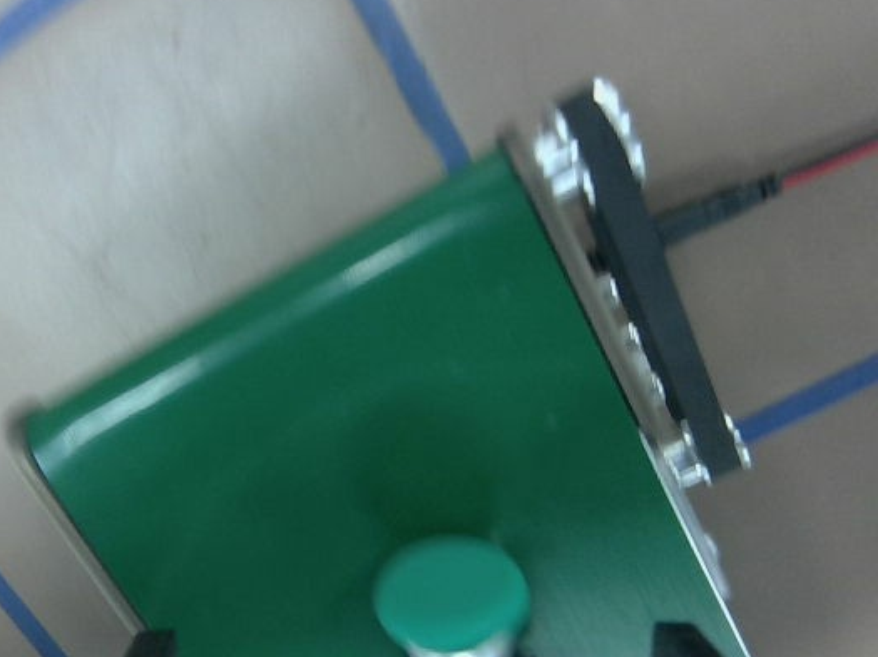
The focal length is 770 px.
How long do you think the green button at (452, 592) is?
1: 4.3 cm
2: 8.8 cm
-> 1
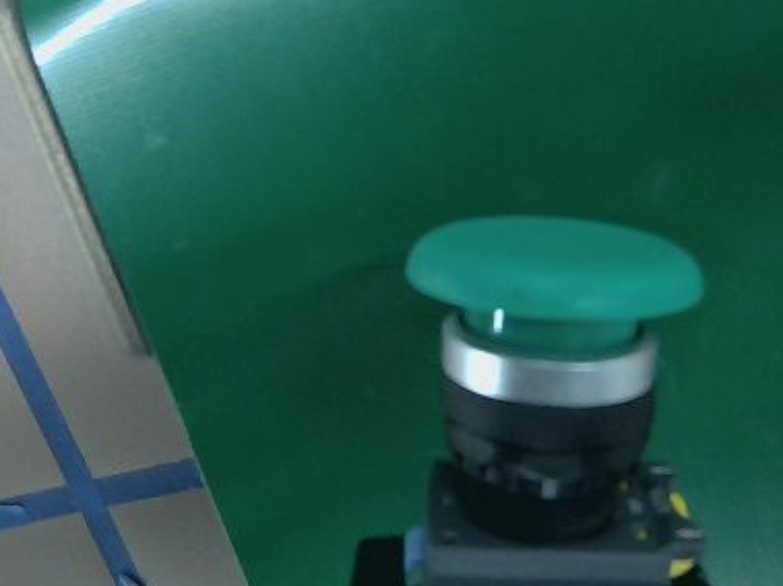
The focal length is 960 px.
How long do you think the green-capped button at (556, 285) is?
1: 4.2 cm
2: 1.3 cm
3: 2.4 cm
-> 1
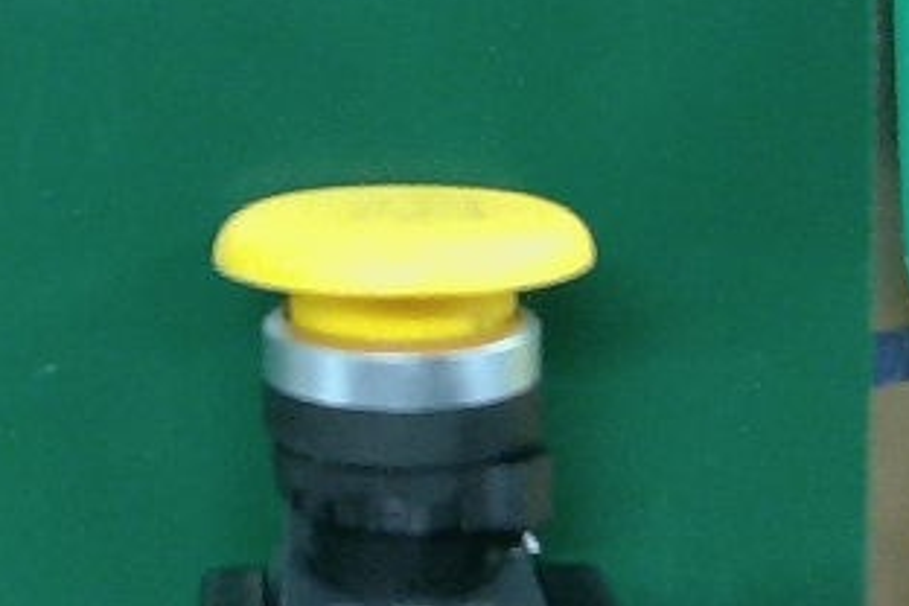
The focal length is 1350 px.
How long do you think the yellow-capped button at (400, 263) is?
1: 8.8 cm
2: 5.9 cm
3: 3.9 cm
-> 3
